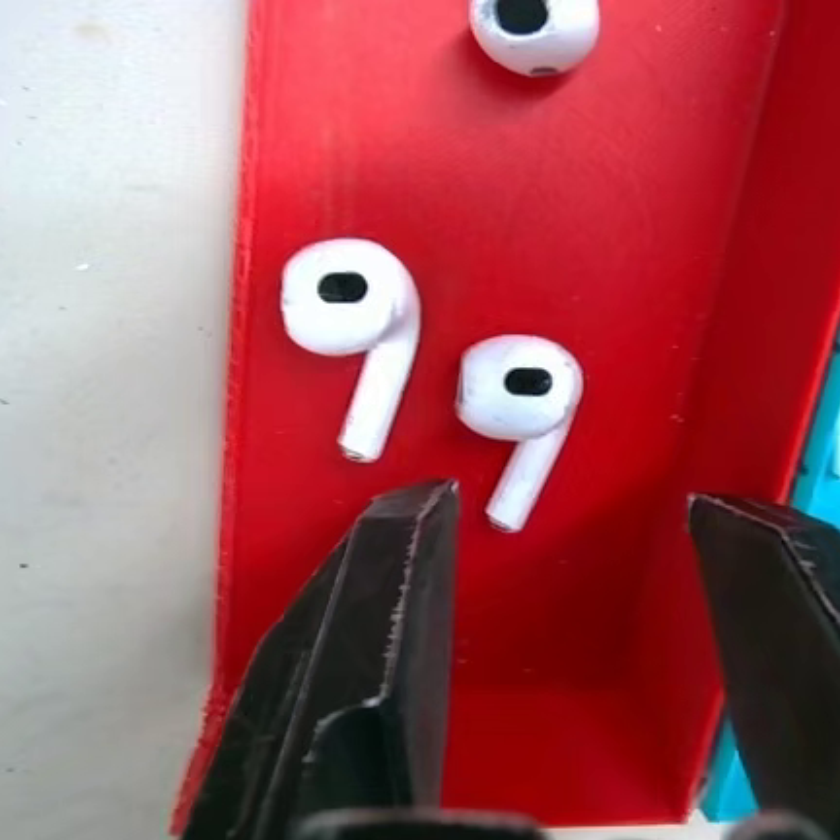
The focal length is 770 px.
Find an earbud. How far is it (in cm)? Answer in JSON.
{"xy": [516, 411], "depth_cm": 10.9}
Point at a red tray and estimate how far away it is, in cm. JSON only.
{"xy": [302, 117], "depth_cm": 9.9}
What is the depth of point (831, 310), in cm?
9.0
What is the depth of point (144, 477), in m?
0.113
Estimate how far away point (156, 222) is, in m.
0.102
